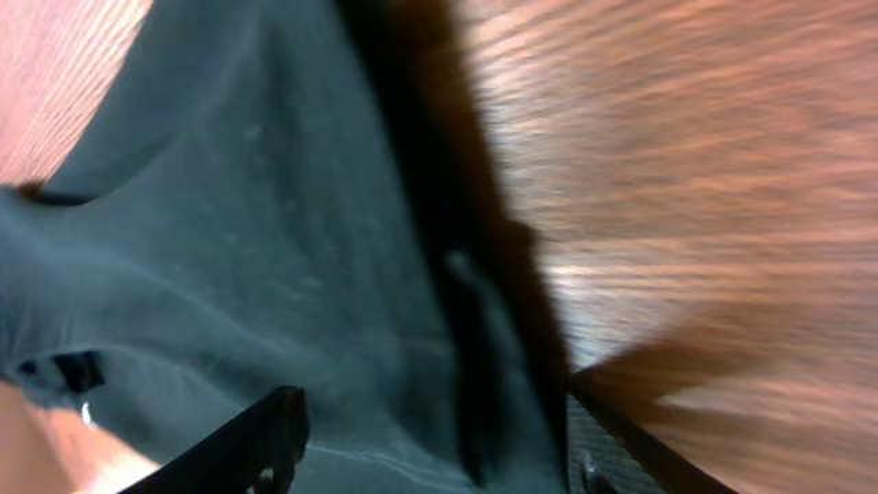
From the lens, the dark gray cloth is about 134mm away.
